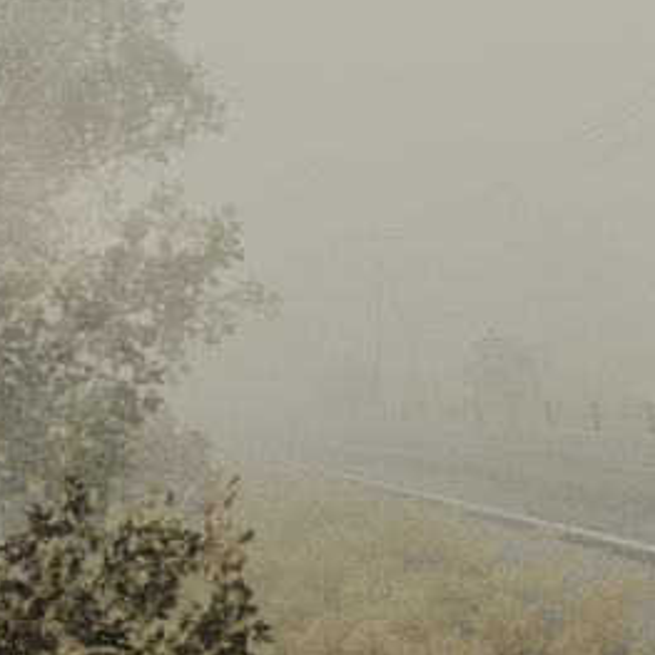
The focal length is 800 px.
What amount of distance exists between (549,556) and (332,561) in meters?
3.56

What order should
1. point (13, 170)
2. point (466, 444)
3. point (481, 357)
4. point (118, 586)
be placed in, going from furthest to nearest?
point (481, 357) > point (466, 444) > point (13, 170) > point (118, 586)

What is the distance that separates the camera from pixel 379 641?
1053 cm

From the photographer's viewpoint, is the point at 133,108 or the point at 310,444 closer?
the point at 133,108

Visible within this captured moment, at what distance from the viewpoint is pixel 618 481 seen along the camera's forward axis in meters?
17.4

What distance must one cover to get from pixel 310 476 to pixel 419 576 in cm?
1483

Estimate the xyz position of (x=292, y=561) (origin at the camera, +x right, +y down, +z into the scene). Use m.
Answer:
(-0.69, 4.11, 15.09)

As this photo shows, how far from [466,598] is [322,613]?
6.87 ft

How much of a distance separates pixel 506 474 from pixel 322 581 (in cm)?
818

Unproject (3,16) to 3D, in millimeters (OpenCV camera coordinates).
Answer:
(-6323, -6076, 14507)

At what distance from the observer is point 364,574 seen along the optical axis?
45.1 feet

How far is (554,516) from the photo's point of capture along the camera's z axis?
15.8 m

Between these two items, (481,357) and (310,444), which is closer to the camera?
(310,444)

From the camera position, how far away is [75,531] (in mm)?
6734

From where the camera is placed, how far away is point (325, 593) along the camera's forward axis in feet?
45.2

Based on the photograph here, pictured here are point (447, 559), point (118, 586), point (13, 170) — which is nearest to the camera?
point (118, 586)

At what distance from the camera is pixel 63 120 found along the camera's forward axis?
46.1 feet
